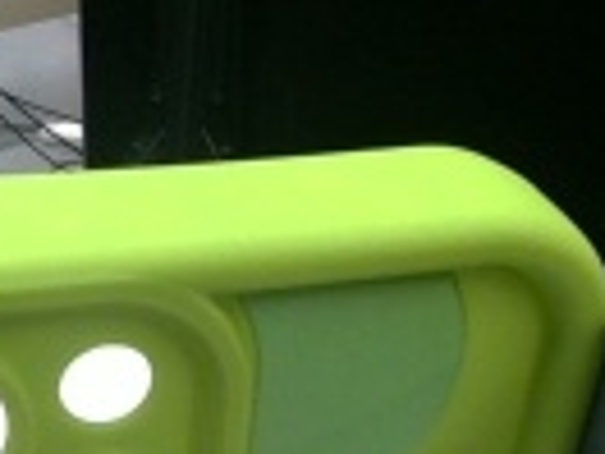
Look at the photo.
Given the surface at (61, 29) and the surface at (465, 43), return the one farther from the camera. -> the surface at (61, 29)
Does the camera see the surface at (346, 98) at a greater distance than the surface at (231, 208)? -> yes
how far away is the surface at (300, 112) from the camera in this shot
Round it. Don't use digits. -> five feet
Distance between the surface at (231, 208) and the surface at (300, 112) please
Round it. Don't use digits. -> five feet
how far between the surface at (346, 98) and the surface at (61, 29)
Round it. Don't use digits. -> five feet
